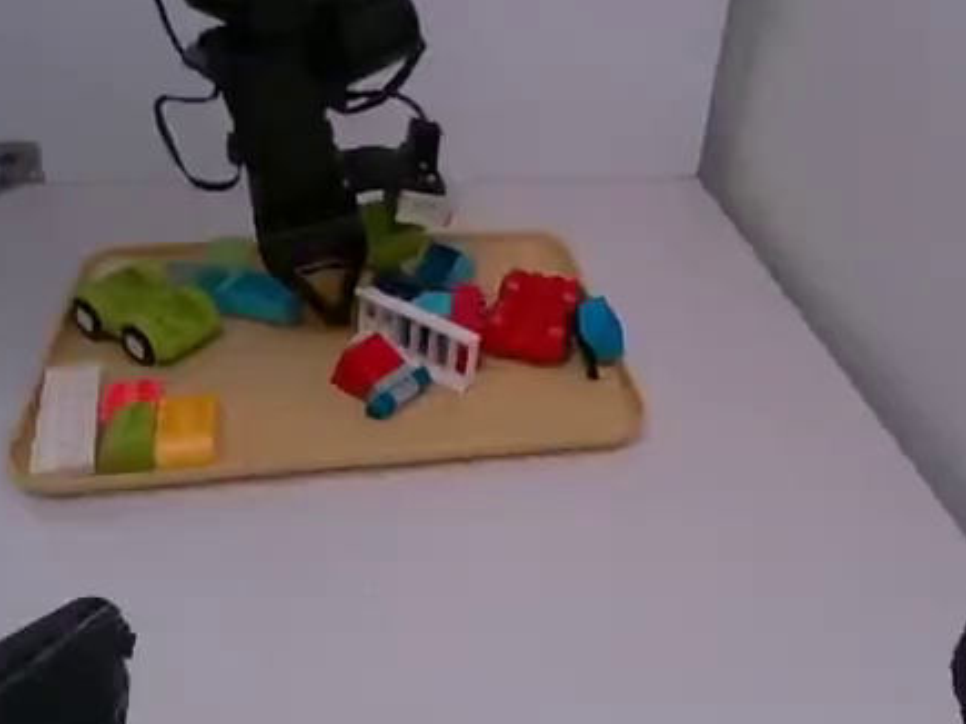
quick q: the small yellow block at <187, 429> or the green car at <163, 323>, which is smaller in real life?
A: the green car
B: the small yellow block
B
In which direction, left or right, would the green car need to slide to be horizontally centred in this wrist-camera image?
A: left
B: right
B
In the camera's frame, what displacement brings the small yellow block at <187, 429> to where the green car at <163, 323> is? Give left/right, up/down and forward/back.
A: 47 millimetres to the right, 62 millimetres up and 76 millimetres forward
B: 47 millimetres to the right, 62 millimetres down and 76 millimetres forward
C: 47 millimetres to the left, 62 millimetres down and 76 millimetres forward
D: 47 millimetres to the left, 62 millimetres up and 76 millimetres forward
D
